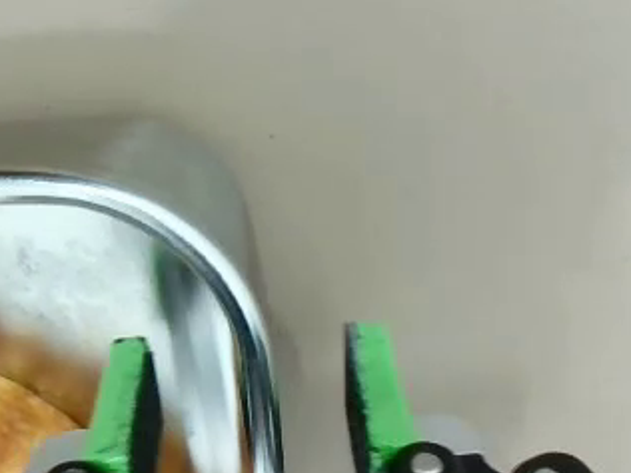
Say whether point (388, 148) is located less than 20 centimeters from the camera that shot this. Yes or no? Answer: Yes
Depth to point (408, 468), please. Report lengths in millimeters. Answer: 103 millimeters
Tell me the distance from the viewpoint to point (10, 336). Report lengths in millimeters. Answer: 161 millimeters
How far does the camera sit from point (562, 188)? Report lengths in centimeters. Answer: 14.7 centimeters
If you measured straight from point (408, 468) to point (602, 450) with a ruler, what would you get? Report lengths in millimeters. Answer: 97 millimeters
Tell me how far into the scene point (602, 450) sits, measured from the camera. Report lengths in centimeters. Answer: 17.5 centimeters
